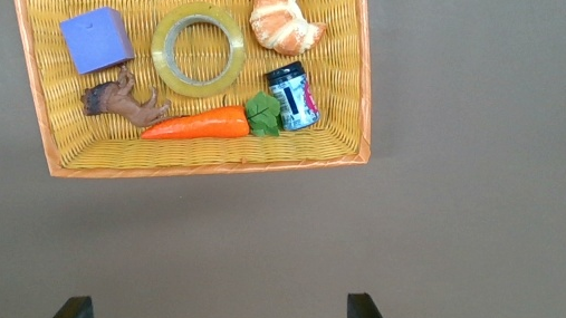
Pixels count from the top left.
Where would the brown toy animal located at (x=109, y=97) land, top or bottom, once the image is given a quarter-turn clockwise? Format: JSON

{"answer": "top"}

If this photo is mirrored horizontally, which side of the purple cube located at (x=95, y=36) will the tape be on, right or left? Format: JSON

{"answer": "left"}

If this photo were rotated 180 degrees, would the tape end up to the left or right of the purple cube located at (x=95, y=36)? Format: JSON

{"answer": "left"}

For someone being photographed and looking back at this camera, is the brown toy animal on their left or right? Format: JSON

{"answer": "right"}

